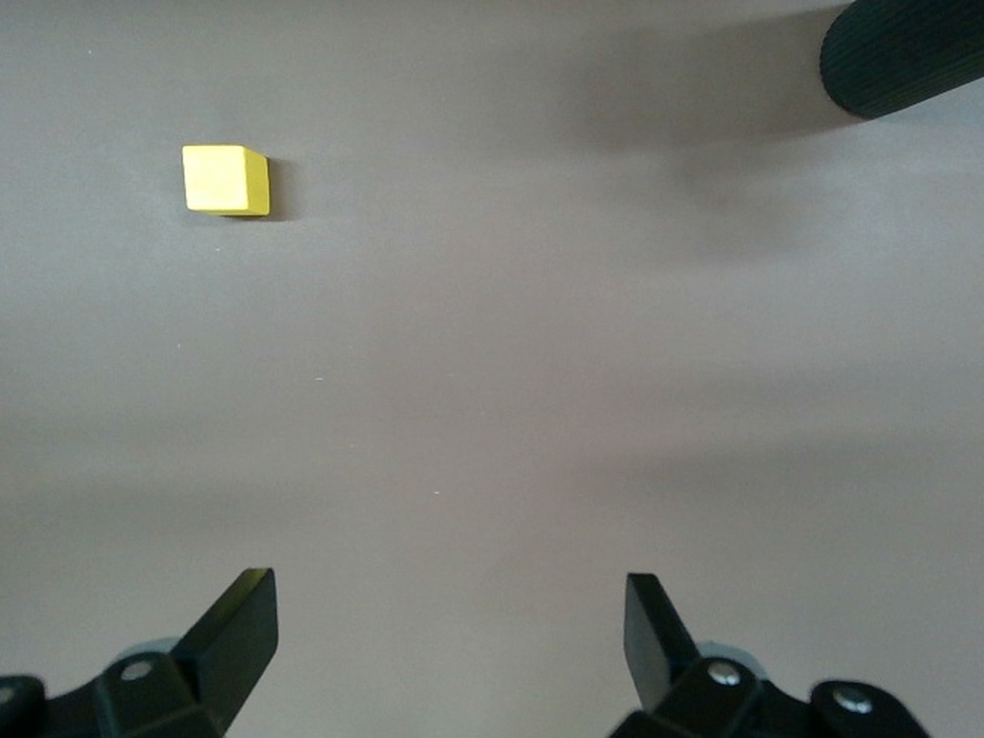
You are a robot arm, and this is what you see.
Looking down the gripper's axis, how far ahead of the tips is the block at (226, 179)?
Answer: 32.7 centimetres.
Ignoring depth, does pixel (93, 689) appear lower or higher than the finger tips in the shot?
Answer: Lower.
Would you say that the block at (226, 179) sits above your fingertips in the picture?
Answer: Yes.
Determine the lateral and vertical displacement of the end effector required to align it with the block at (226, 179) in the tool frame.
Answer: Left 19.8 centimetres, up 17.5 centimetres.
